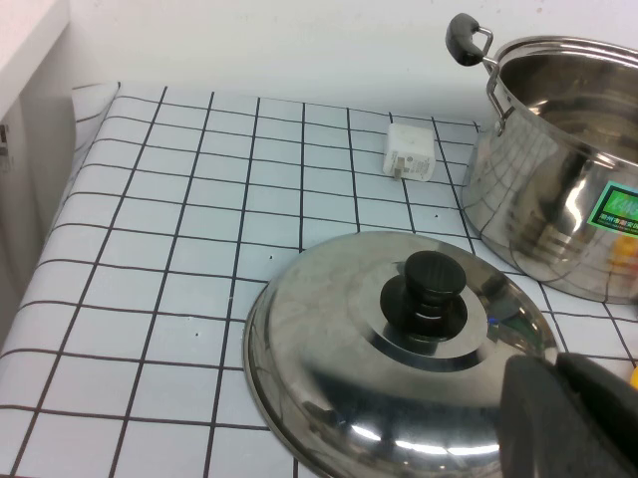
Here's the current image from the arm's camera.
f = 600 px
**Question:** Which object has the greater depth, the white plug adapter at (411, 152) or the spot at (185, 429)?
**Answer:** the white plug adapter at (411, 152)

**Question:** Relative to the camera, is the spot at (57, 117) farther off than the spot at (257, 181)?
**Answer:** yes

**Question:** Estimate the true distance between the spot at (31, 188) and the white plug adapter at (411, 152). Roughly is fine.
**Answer:** 43 cm

